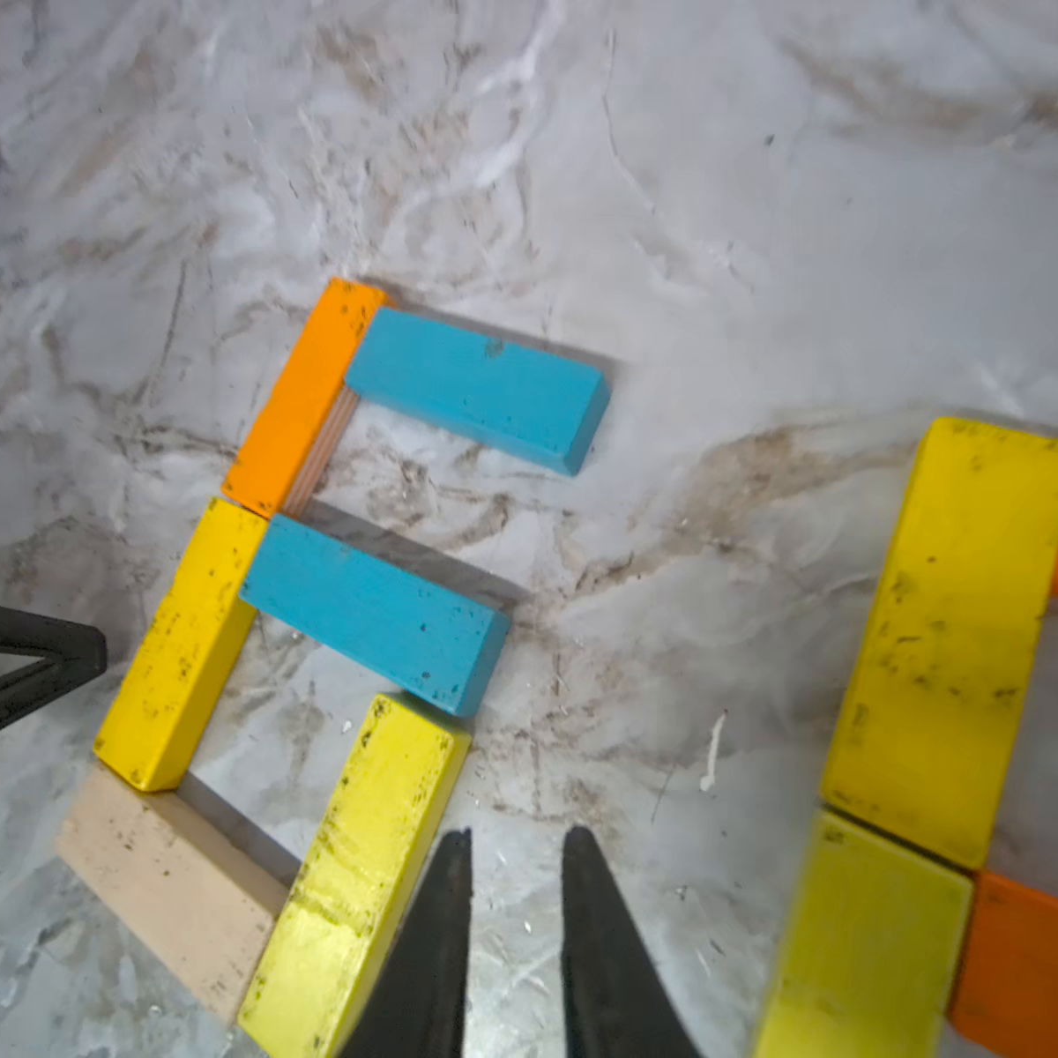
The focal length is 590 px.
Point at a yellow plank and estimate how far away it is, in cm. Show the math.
Location: (927, 729)
Opposite edges: (899, 835), (1001, 428)
Size in the image = sqrt((1001 - 899)**2 + (835 - 428)**2) = 420 px
Physical size ~ 8.9 cm
Distance = focal length * physical size / size in the image = 590 * 8.9 / 420 = 12.5 cm
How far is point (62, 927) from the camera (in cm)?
20.4
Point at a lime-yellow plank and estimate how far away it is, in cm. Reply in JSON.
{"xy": [868, 953], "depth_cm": 12.0}
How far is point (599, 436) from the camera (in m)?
0.187
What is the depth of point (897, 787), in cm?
12.6
